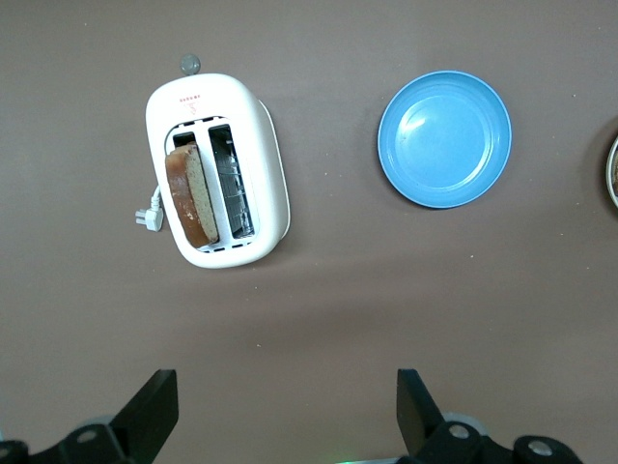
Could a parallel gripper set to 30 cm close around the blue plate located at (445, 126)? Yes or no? Yes.
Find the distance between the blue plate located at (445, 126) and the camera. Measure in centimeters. 56.3
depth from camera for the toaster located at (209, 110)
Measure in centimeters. 41.3
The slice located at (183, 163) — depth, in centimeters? 36.2
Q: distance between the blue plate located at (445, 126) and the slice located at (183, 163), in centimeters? 39.5
